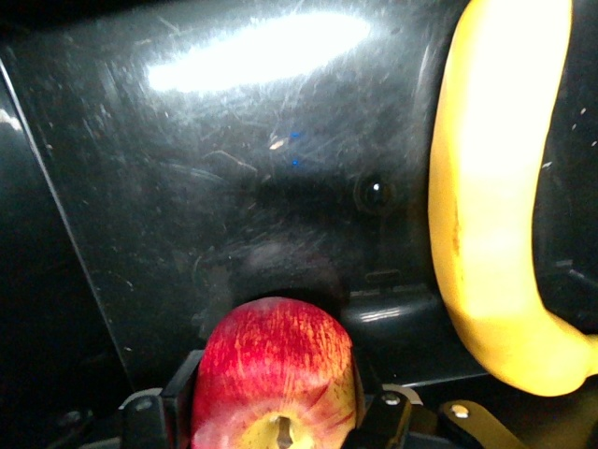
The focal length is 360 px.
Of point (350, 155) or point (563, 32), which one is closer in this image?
point (563, 32)

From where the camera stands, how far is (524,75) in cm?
12.4

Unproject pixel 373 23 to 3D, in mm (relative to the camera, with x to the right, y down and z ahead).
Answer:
(29, -84, 147)

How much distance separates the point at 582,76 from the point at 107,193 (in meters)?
0.216

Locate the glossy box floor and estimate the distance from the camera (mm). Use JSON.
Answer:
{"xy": [234, 187], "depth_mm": 167}

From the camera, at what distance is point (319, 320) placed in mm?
152

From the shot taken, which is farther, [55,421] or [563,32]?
[563,32]

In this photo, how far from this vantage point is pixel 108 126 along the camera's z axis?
0.160 meters

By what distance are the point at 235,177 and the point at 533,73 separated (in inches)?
4.79

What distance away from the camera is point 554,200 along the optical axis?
0.168 metres

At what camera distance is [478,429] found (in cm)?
9.6

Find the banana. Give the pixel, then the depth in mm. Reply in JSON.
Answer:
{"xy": [491, 187], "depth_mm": 134}

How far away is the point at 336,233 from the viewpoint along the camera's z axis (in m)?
0.173

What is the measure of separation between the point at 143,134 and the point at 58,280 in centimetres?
7.7

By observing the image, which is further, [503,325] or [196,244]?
[196,244]

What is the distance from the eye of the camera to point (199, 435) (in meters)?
0.127

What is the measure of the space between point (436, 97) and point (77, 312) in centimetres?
19.3

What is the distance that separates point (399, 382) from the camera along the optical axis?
0.644 ft

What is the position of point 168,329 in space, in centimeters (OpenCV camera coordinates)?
(-7.0, 5.3, 18.9)
